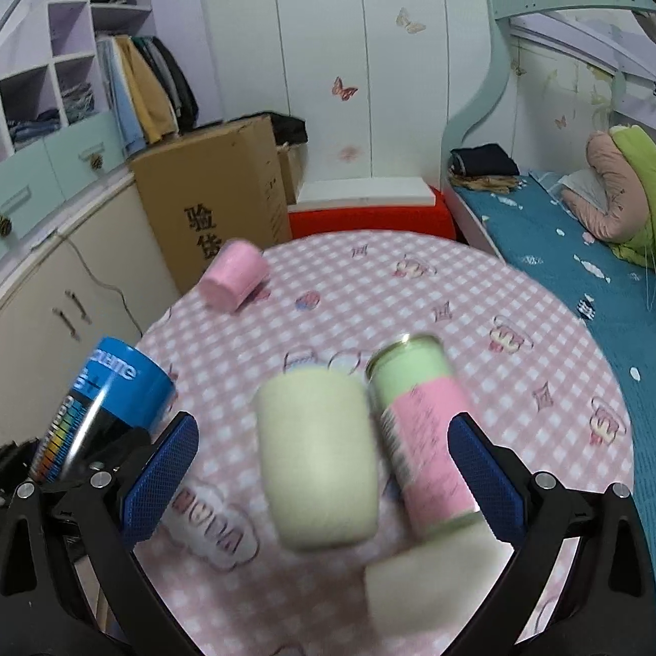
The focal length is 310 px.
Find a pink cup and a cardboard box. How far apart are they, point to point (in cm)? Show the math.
Pink cup: at (232, 282), depth ≈ 33.4 cm
Cardboard box: at (215, 202), depth ≈ 92.0 cm
Gap in the image plane ≈ 43.7 cm
Depth gap = 92.0 - 33.4 = 58.6 cm
Total distance = √(gap in the image plane² + depth gap²) = √(43.7² + 58.6²) = 73.1 cm
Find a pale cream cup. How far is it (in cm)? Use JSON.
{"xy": [316, 458], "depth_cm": 16.2}
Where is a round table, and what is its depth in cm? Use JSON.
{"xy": [498, 282], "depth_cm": 34.8}
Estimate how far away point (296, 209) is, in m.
1.32
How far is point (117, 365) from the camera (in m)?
0.15
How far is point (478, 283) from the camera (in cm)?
35.0
